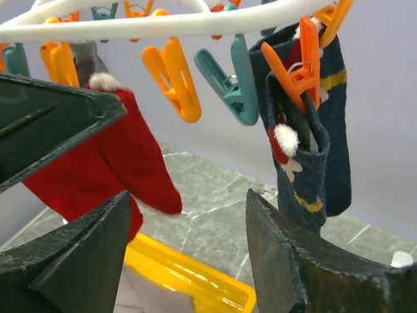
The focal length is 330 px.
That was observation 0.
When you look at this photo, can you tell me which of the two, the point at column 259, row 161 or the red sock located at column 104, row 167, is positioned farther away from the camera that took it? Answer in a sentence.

Ranking the point at column 259, row 161 and the red sock located at column 104, row 167 by depth, the farther comes out as the point at column 259, row 161.

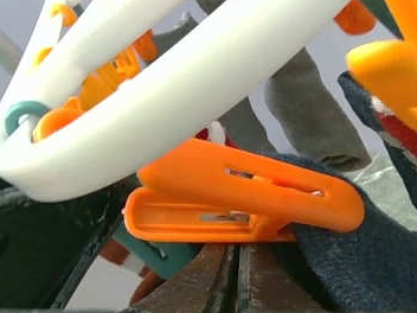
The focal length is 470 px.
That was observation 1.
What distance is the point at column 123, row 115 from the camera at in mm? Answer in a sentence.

The point at column 123, row 115 is at a depth of 84 mm.

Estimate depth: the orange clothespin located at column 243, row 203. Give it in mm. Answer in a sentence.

The orange clothespin located at column 243, row 203 has a depth from the camera of 103 mm.

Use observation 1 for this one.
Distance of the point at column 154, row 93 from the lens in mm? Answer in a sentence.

The point at column 154, row 93 is at a depth of 81 mm.

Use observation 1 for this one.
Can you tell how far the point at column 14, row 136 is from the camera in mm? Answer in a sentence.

The point at column 14, row 136 has a depth from the camera of 114 mm.

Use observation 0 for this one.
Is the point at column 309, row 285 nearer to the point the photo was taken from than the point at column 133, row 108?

yes

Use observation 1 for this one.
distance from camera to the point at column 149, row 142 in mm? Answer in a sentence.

The distance between the lens and the point at column 149, row 142 is 84 mm.

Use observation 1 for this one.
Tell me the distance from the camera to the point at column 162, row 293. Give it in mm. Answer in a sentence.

The distance from the camera to the point at column 162, row 293 is 90 mm.

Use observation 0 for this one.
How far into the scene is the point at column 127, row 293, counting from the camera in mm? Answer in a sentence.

The depth at the point at column 127, row 293 is 584 mm.

